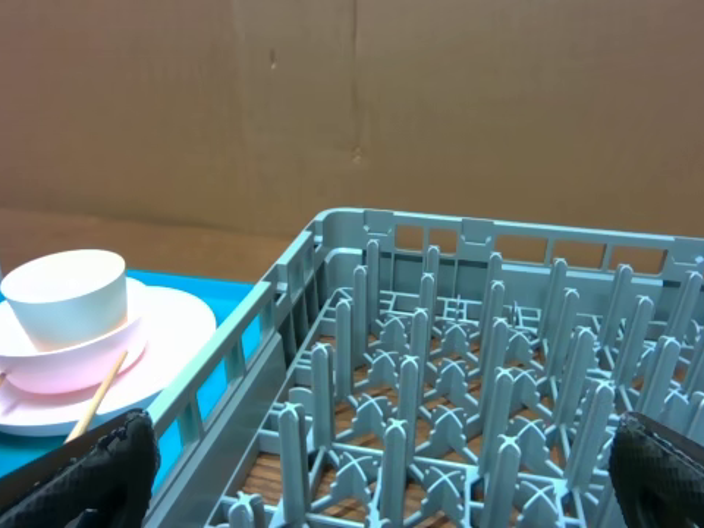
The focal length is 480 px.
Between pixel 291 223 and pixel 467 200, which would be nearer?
pixel 467 200

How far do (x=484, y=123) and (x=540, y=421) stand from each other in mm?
350

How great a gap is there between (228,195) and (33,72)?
1.018ft

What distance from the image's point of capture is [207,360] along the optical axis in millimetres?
256

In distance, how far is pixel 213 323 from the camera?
422 mm

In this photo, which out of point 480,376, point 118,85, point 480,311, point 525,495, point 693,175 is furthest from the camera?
point 118,85

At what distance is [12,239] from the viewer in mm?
669

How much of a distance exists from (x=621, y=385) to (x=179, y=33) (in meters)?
0.613

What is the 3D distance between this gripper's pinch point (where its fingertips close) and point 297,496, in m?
0.190

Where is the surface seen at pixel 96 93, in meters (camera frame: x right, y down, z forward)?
(-0.343, -0.230, 0.657)

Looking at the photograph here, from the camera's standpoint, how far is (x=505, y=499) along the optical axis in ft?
0.734

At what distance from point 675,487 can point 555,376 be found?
0.327 meters

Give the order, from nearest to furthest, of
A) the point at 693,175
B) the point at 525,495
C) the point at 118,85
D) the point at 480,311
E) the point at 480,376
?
the point at 525,495
the point at 480,376
the point at 480,311
the point at 693,175
the point at 118,85

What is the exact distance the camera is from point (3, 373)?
1.145ft

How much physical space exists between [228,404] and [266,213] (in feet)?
1.323

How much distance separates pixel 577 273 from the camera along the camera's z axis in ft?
1.404

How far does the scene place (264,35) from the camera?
56.7 centimetres

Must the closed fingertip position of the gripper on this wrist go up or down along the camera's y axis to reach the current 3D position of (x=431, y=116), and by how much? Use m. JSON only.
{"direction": "up", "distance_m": 0.209}

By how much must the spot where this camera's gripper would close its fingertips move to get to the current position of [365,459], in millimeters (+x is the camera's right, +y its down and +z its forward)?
(3, 85, 196)

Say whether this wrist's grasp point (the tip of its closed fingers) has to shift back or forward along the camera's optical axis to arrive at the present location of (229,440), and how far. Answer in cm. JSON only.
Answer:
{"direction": "forward", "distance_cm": 19.5}

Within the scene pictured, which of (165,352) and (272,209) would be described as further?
(272,209)

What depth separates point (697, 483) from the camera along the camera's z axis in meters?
0.067

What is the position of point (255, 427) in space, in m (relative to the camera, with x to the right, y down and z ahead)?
(-0.064, 0.110, 0.326)

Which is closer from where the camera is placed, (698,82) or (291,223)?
(698,82)

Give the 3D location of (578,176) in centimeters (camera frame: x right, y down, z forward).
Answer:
(26.7, -10.3, 54.2)

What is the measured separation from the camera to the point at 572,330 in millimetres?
381

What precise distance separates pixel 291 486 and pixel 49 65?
671 millimetres
